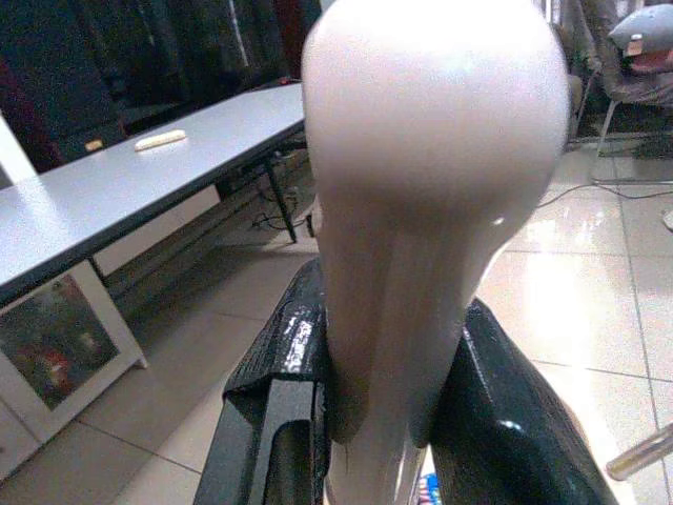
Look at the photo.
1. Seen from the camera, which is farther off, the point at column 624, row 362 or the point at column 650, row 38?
The point at column 650, row 38.
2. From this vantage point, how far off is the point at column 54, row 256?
About 51.8 cm.
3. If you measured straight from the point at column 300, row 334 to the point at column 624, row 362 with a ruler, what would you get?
About 106.0 cm.
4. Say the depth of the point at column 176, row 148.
About 91.2 cm.
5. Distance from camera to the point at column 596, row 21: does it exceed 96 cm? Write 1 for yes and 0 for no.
1
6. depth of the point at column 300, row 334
About 6.5 cm.
